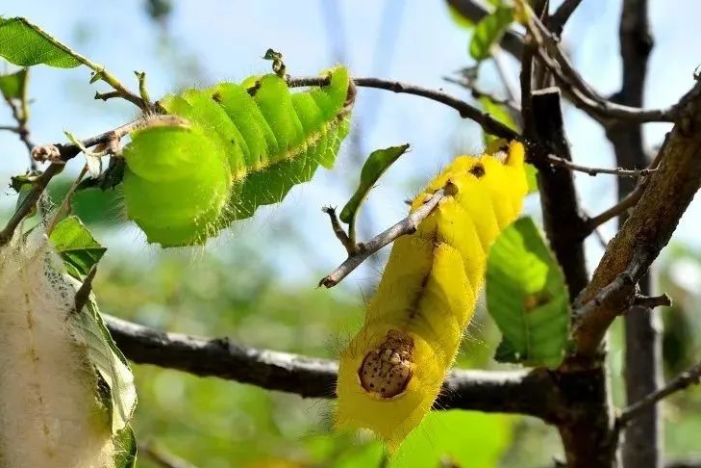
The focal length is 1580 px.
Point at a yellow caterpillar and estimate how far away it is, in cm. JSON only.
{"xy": [428, 295], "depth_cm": 24.5}
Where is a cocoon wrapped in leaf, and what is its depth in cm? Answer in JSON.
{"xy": [44, 413], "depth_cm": 23.5}
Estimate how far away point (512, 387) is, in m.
0.29
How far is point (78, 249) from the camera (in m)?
0.24
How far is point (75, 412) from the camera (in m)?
0.24
